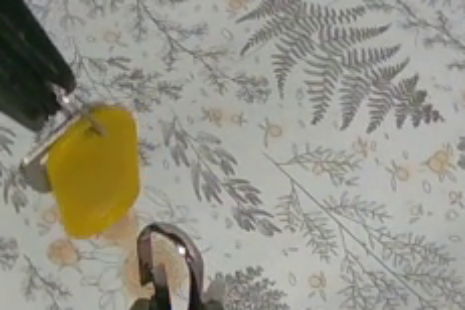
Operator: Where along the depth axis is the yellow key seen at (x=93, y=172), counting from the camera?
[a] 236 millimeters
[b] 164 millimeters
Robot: b
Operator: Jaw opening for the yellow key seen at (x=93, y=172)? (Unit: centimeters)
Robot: 2.4 centimeters
